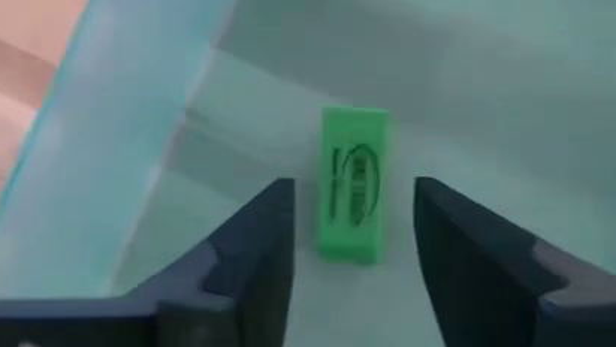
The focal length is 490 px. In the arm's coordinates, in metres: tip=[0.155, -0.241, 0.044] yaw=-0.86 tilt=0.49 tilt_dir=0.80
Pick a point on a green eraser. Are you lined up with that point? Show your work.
Green eraser: at (353, 126)
Spot straight below the gripper: (355, 191)
Offset right in the image ≈ -0.001 m
Offset up in the image ≈ 0.021 m
Image right, in the arm's axes = (cos(yaw), sin(yaw)) = (cos(-0.86), sin(-0.86)) = (0.652, -0.758)
Image up, in the arm's axes = (-sin(yaw), cos(yaw)) = (0.758, 0.652)
Move = offset right * image right + offset up * image up = -0.001 * (0.652, -0.758) + 0.021 * (0.758, 0.652) = (0.015, 0.014) m
Goal = tip + move = (0.155, -0.241) + (0.015, 0.014) = (0.170, -0.227) m
Distance to move = sqrt(0.015^2 + 0.014^2) = 0.021 m
Lined up (within 0.02 m)? 0.021 >= 0.02, so no
